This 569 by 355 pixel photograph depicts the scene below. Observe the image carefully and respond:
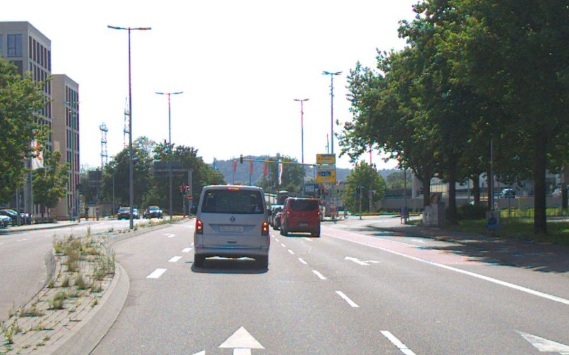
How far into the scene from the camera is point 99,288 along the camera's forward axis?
52.6 feet

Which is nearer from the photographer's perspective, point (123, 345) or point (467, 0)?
point (123, 345)

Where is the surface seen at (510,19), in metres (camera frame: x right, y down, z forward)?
(8.05, -5.38, 36.65)

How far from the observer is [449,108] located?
46475 millimetres

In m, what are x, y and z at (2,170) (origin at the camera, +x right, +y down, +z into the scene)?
(-18.92, -0.46, 67.67)

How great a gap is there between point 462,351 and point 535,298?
6.82 meters

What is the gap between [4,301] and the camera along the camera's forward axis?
16186 millimetres

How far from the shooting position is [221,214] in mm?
23963

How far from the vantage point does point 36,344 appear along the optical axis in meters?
9.68

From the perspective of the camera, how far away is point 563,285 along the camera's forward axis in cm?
2022

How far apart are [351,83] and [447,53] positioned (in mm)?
39315

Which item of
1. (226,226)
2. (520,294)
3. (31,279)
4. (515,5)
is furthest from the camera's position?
(515,5)

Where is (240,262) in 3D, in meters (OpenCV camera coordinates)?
(-1.15, 2.15, 26.62)

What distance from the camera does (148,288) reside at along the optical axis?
60.2 feet

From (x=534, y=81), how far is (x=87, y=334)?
3107 cm

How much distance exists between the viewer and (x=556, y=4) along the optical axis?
118ft

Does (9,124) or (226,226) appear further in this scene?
(9,124)

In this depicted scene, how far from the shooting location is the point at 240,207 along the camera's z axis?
24.0 metres

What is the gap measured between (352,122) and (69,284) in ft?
201

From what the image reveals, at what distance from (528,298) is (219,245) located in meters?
8.77

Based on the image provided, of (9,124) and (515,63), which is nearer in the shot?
(515,63)

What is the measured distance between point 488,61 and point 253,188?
15.3 meters

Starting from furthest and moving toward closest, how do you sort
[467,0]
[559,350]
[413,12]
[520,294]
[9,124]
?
[9,124] → [413,12] → [467,0] → [520,294] → [559,350]
